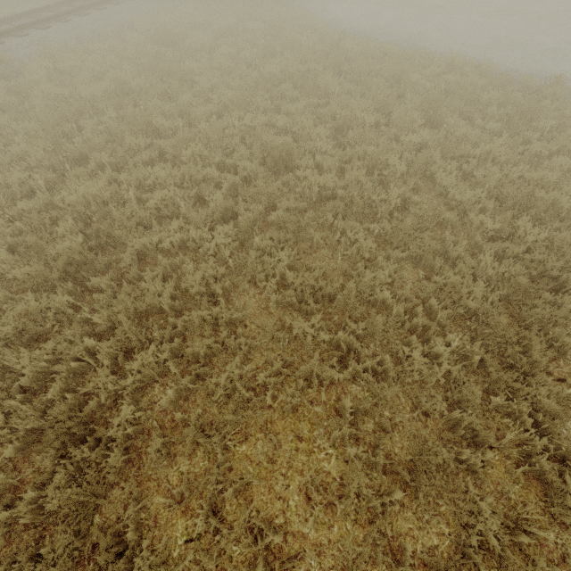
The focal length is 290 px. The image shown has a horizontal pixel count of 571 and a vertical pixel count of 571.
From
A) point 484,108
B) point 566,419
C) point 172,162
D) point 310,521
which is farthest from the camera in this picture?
point 484,108

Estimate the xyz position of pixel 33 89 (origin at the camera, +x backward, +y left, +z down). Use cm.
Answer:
(-834, 737, -572)

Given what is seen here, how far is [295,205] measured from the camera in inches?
225

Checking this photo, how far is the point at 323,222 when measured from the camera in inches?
224

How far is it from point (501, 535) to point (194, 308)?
4.42m

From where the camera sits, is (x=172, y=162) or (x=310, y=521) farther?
(x=172, y=162)

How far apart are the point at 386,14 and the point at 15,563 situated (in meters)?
21.5

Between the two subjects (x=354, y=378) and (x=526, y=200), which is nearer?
(x=354, y=378)

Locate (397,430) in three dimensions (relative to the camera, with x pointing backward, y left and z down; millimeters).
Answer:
(-3549, -1392, 1802)

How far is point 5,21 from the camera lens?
37.5ft

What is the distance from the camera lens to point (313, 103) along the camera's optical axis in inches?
320

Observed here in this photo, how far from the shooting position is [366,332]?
13.6 feet

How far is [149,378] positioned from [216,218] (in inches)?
119

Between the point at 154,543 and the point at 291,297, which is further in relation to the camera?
the point at 291,297

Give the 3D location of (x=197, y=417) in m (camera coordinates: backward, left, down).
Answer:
(-3.56, 1.10, 1.64)

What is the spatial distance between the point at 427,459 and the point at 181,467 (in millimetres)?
2733

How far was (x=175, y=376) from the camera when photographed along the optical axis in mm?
3980

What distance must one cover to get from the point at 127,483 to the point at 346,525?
247 cm

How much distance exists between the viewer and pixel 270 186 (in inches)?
223

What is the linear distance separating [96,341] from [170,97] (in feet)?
27.3

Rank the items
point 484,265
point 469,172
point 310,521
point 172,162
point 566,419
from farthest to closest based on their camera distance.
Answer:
point 172,162 → point 469,172 → point 484,265 → point 566,419 → point 310,521

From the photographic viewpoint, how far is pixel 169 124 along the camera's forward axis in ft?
23.2

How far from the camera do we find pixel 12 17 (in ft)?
37.9
